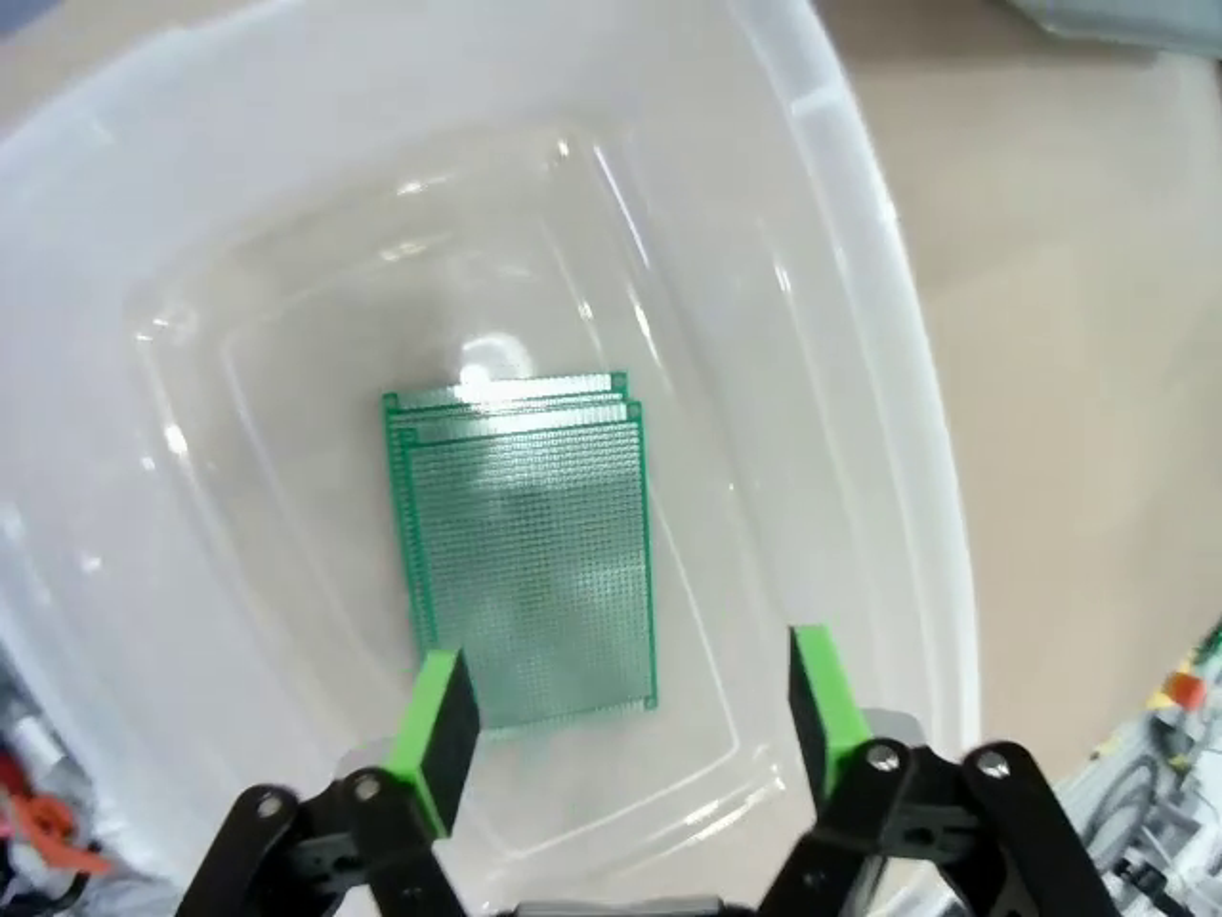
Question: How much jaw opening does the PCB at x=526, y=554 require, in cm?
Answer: Just about 8.7 centimetres.

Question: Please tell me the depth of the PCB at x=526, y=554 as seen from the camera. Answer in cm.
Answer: Its depth is about 23.6 centimetres.

